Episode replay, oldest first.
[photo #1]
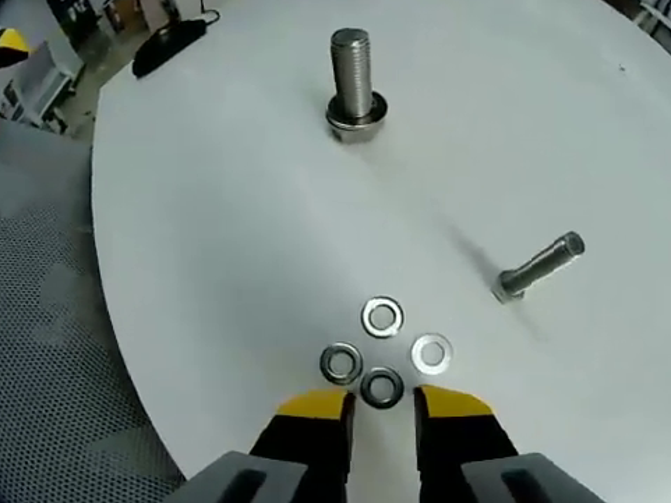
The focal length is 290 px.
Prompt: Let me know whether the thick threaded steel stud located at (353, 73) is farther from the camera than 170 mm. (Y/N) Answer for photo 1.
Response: N

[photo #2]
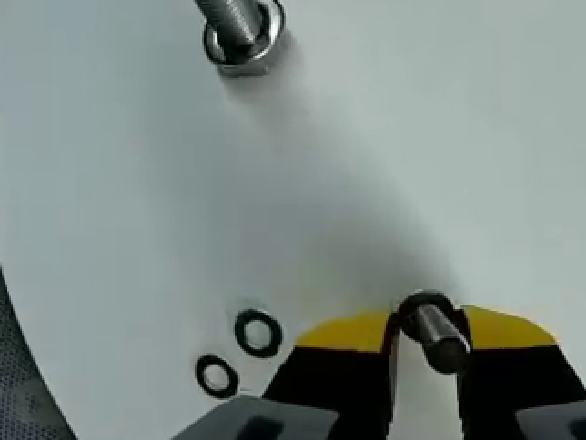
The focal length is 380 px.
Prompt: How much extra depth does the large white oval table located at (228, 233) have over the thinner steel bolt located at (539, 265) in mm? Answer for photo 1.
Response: 66 mm

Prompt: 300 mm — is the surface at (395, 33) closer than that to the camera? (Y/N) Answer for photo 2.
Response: Y

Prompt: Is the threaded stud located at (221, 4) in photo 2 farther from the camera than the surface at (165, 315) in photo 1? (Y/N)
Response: N

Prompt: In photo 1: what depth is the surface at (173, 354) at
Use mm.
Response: 139 mm

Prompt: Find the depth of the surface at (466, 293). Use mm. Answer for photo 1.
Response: 129 mm

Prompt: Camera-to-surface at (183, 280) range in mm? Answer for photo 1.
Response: 153 mm

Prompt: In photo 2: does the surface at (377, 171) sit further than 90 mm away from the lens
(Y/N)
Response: Y

